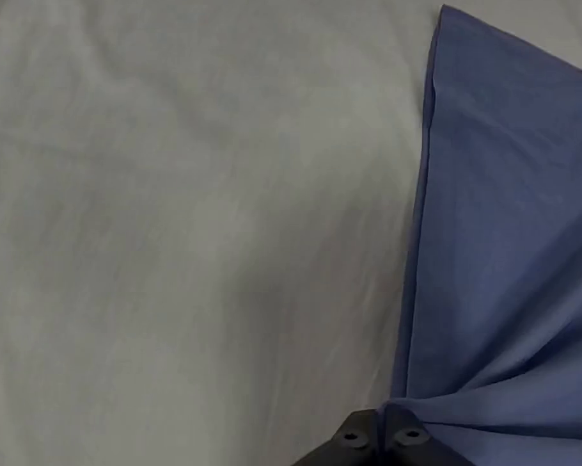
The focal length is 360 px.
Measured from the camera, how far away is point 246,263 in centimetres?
19.1

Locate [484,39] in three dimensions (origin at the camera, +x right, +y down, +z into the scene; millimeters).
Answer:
(163, -179, 265)

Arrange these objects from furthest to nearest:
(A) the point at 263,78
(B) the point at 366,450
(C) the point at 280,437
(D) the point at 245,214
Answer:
(A) the point at 263,78, (D) the point at 245,214, (C) the point at 280,437, (B) the point at 366,450

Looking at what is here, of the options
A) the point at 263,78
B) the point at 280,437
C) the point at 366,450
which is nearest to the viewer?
the point at 366,450

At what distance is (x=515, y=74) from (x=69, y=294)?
35.0cm

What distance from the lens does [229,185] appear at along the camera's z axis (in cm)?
21.1

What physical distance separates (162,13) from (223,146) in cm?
18.0

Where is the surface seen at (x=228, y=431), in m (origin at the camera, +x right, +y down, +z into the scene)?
(-0.033, 0.093, 0.157)

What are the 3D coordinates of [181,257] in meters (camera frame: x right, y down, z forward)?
(-0.060, 0.013, 0.193)

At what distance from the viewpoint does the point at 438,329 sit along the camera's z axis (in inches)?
6.69

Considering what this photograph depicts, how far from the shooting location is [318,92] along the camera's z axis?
0.794ft

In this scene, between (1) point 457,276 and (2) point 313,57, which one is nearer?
(1) point 457,276

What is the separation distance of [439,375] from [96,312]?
7.18 inches

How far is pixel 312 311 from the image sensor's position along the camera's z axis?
18.0 cm

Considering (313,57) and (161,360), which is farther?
(313,57)

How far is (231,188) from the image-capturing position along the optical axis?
210 millimetres

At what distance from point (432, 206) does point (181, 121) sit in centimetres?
16.9

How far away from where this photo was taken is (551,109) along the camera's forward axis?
0.222 meters

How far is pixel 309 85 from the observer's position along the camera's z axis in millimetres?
245

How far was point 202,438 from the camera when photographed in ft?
0.509

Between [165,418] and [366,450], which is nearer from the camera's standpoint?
[366,450]

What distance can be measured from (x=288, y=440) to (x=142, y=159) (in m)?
0.182

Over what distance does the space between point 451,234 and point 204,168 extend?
0.149 metres
